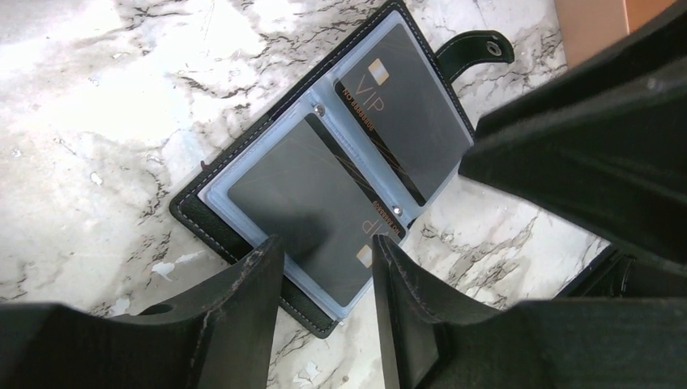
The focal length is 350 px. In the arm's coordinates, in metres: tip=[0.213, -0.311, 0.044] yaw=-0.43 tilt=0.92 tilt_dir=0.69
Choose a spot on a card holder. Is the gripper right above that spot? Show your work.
Card holder: pixel (463, 53)
Where the gripper would land: (309, 235)
Offset right in the image ≈ 0.089 m
Offset up in the image ≈ 0.097 m
Image right, in the arm's axes = (cos(yaw), sin(yaw)) = (cos(-0.43), sin(-0.43)) = (0.909, -0.417)
Image up, in the arm's axes = (-sin(yaw), cos(yaw)) = (0.417, 0.909)
Move = offset right × image right + offset up × image up = 0.089 × (0.909, -0.417) + 0.097 × (0.417, 0.909) = (0.121, 0.051) m
Target = tip + move = (0.213, -0.311) + (0.121, 0.051) = (0.334, -0.260) m
Distance to move = √(0.121² + 0.051²) = 0.131 m
Lined up (within 0.02 m)? 0.131 ≥ 0.02, so no
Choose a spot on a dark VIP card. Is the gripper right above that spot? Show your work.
Dark VIP card: pixel (387, 89)
Where the gripper would land: (309, 235)
Offset right in the image ≈ 0.043 m
Offset up in the image ≈ 0.072 m
Image right, in the arm's axes = (cos(yaw), sin(yaw)) = (cos(-0.43), sin(-0.43)) = (0.909, -0.417)
Image up, in the arm's axes = (-sin(yaw), cos(yaw)) = (0.417, 0.909)
Move = offset right × image right + offset up × image up = 0.043 × (0.909, -0.417) + 0.072 × (0.417, 0.909) = (0.069, 0.048) m
Target = tip + move = (0.213, -0.311) + (0.069, 0.048) = (0.282, -0.263) m
Distance to move = √(0.069² + 0.048²) = 0.084 m
Lined up (within 0.02 m)? 0.084 ≥ 0.02, so no
